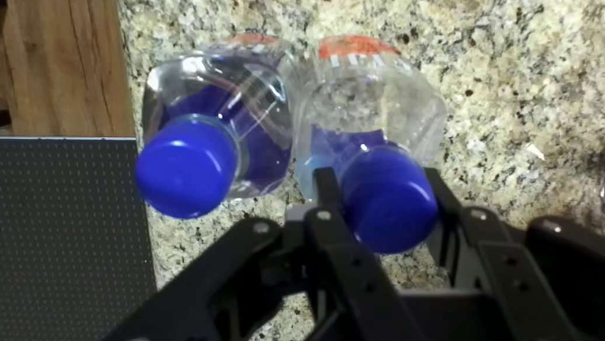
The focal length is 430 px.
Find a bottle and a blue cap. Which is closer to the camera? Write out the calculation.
Bottle: pixel (370, 116), depth: about 16.4 cm
Blue cap: pixel (185, 164), depth: about 13.2 cm
Depths: 13.2 < 16.4
Answer: blue cap
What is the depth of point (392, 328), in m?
0.075
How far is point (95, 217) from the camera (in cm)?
134.2
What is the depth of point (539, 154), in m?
0.316
